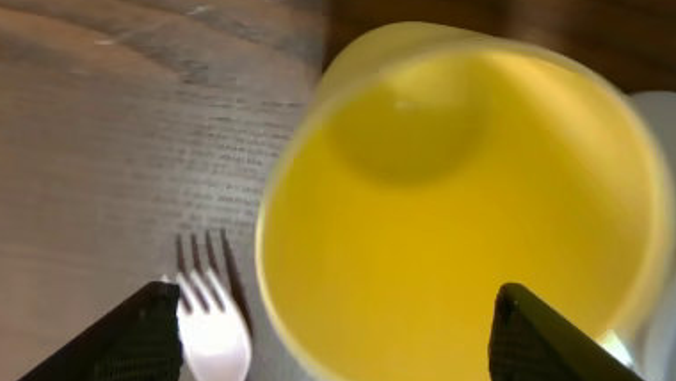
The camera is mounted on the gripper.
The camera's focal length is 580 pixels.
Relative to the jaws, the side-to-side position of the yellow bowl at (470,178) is 0.046 m right.
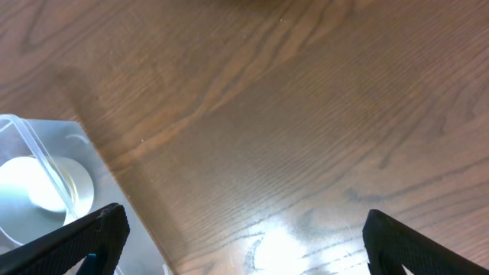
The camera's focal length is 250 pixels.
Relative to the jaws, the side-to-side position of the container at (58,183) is 0.214 m left.
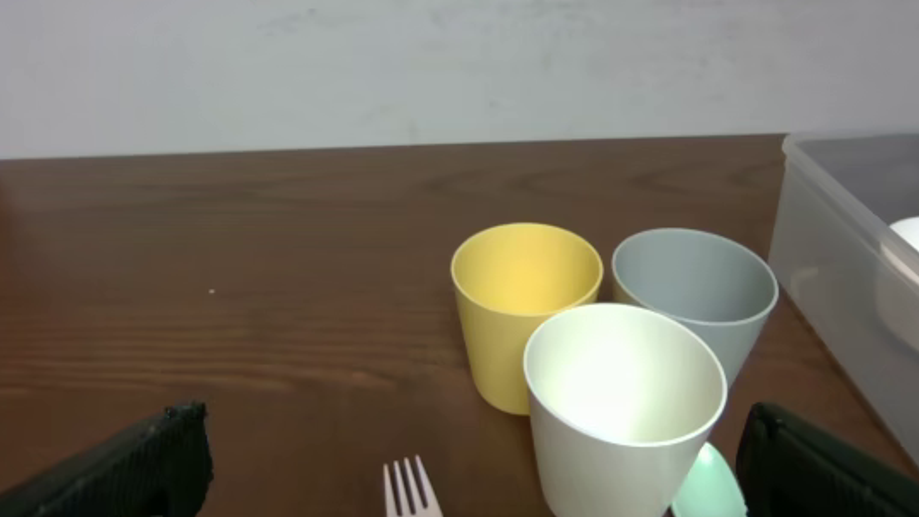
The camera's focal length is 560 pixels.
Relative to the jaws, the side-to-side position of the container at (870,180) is 0.264 m right.
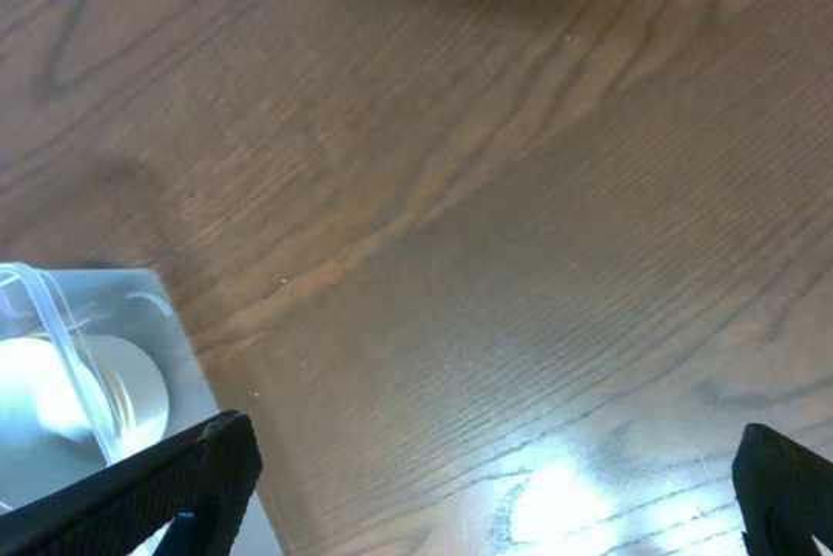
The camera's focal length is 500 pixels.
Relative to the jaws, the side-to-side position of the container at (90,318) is 0.262 m left.
